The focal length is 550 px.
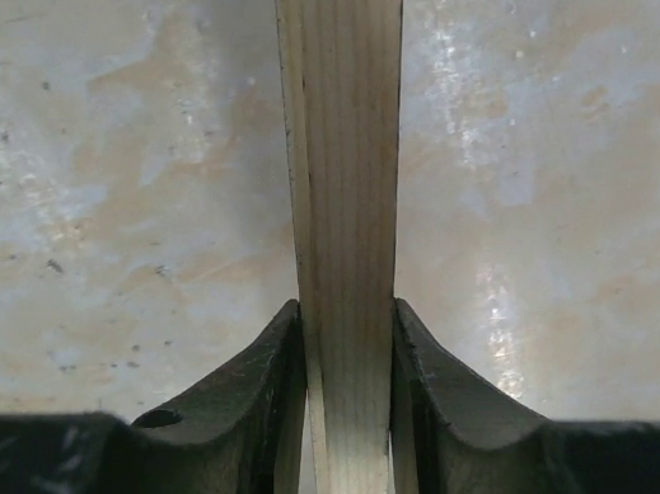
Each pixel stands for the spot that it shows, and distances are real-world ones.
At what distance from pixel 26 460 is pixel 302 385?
9.1 cm

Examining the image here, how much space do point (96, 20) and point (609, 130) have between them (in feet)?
0.439

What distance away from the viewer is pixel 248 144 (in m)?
0.144

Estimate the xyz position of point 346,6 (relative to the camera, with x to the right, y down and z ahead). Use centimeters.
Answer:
(0.3, -3.6, 8.1)

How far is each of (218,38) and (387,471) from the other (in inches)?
4.41

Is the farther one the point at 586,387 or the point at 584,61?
the point at 586,387

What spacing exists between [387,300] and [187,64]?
7.3 centimetres

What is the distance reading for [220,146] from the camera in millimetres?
144

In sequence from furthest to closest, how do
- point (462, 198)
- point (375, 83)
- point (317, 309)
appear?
point (462, 198)
point (317, 309)
point (375, 83)

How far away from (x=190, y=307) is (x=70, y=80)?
7.3 centimetres

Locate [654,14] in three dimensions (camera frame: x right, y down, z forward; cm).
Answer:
(8.1, -5.8, 13.1)

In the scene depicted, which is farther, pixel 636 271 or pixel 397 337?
pixel 636 271

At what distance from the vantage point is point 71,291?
0.166 meters

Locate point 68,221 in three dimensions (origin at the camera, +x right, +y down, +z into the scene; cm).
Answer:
(-7.1, -0.7, 15.3)

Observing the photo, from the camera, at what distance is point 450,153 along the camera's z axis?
149 millimetres

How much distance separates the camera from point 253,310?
0.175 m

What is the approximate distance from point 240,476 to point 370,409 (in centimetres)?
6.9

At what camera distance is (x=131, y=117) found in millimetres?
138

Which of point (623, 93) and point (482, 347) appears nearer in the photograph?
point (623, 93)

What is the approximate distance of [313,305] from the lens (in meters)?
0.112

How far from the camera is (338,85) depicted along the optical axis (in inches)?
3.44

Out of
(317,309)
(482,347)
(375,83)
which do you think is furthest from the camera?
(482,347)

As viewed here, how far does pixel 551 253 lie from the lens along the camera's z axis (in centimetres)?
17.1
